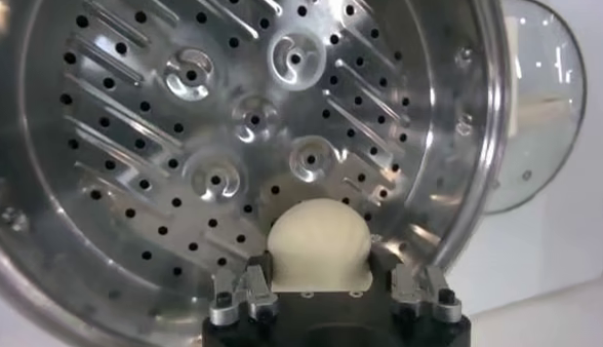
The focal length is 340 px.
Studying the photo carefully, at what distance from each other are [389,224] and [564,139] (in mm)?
389

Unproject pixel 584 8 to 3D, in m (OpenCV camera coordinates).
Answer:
(0.382, -0.222, 0.451)

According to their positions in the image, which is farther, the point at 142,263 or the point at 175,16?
the point at 142,263

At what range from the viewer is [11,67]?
0.651 feet

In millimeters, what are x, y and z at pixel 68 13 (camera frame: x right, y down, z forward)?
(-139, -95, 206)

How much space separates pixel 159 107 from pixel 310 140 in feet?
0.35

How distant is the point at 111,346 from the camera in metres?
0.18

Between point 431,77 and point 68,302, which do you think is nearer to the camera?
point 68,302

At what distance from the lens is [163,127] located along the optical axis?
23.1cm

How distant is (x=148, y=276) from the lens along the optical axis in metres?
0.25

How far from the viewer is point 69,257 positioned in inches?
8.47

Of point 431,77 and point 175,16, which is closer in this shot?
point 175,16

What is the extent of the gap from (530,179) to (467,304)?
213 mm

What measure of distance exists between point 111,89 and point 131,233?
3.88 inches

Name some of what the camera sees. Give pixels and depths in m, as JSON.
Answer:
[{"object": "perforated tray", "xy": [235, 121], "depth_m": 0.239}]

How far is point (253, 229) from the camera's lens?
0.26 metres

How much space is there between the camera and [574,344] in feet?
1.46

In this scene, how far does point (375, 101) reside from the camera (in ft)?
0.85
